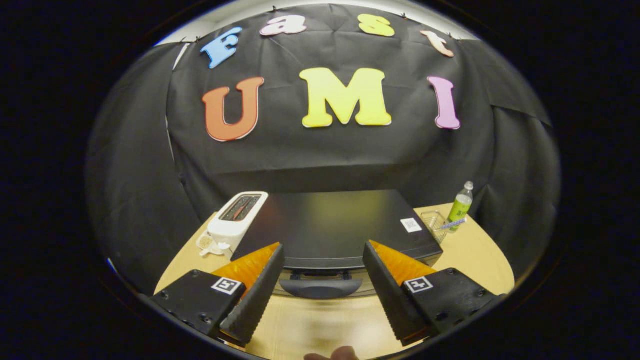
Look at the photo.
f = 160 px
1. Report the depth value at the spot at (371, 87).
0.52 metres
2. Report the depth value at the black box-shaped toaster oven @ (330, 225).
0.25 metres
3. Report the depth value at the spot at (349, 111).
0.55 metres
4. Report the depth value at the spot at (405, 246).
0.20 metres
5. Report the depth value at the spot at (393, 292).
0.07 metres
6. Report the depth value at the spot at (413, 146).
0.57 metres
